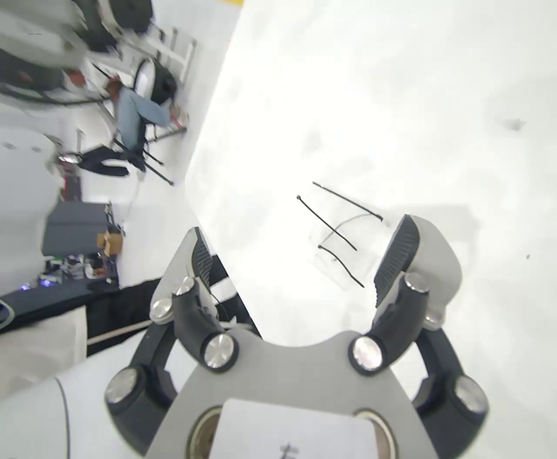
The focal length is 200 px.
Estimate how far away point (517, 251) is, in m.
0.149
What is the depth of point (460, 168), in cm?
17.3
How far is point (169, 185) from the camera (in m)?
2.404
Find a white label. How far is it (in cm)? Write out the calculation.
Position in the image: (252, 429)
Edge pixels: (217, 429), (373, 429)
Span in pixels = 373 - 217 = 156 px
Physical span ≈ 3.5 cm
Distance from the camera = focal length × physical span / span in pixels = 200 × 3.5 / 156 = 4.5 cm
